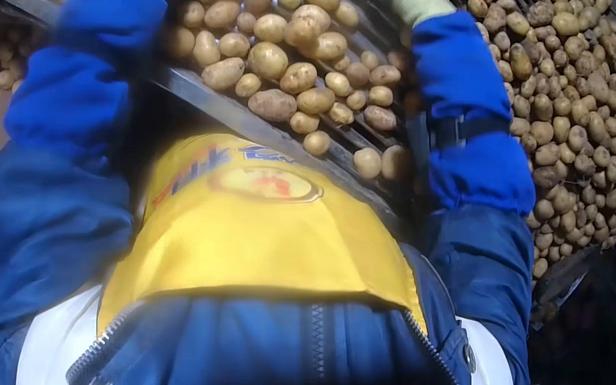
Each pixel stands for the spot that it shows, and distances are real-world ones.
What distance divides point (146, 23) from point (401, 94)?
1.234 feet

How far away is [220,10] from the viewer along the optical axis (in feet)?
1.047

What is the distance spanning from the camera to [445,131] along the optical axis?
313mm

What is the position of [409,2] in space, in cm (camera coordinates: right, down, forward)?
(12.8, -22.2, 29.8)

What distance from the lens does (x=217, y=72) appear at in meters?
0.342

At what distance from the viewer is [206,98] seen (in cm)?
34.2

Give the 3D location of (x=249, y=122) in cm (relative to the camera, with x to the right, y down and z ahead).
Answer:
(-7.3, -8.9, 37.4)

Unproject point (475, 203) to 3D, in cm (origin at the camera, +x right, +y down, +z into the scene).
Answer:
(15.7, 1.0, 25.3)

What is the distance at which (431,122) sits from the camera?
337 mm

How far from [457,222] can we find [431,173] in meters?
0.079

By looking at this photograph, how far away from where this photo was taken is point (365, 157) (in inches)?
18.10

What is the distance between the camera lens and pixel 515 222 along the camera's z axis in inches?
9.28

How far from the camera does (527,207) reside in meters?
0.260

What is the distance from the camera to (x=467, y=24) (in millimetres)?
282
